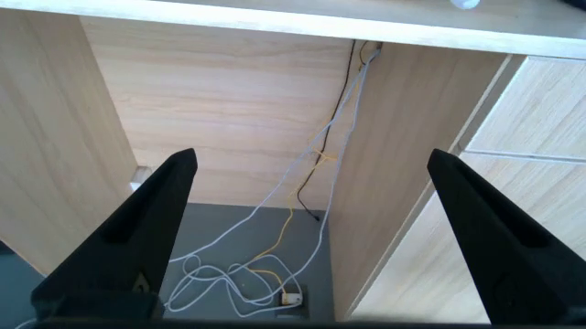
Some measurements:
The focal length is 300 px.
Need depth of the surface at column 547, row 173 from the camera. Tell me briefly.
Close to 40.6 cm.

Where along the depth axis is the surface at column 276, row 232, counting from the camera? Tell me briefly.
Maybe 119.8 cm.

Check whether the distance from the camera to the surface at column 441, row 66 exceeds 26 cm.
yes

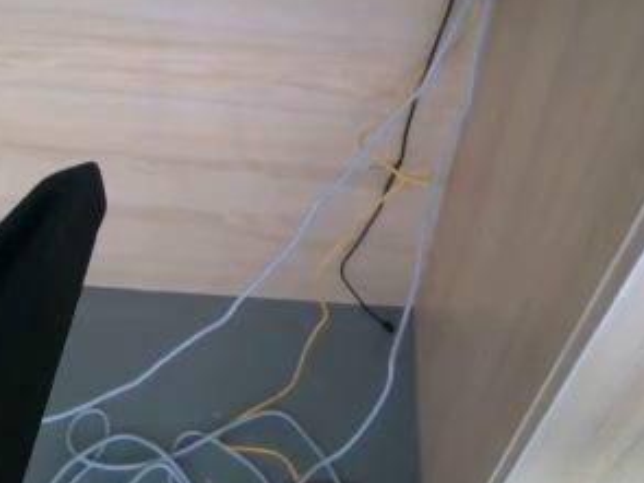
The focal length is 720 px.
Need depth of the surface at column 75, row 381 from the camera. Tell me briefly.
Close to 118.2 cm.

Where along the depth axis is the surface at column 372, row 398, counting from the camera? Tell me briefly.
Maybe 117.6 cm.

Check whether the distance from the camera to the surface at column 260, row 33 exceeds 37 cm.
yes

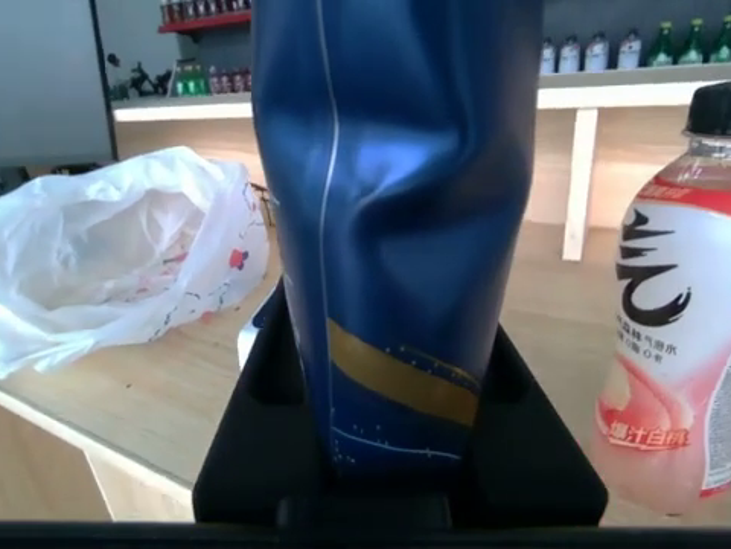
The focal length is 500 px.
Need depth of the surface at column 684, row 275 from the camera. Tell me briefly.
Close to 21.6 cm.

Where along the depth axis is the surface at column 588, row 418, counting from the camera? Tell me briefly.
Maybe 34.0 cm.

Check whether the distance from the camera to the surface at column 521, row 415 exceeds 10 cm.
no

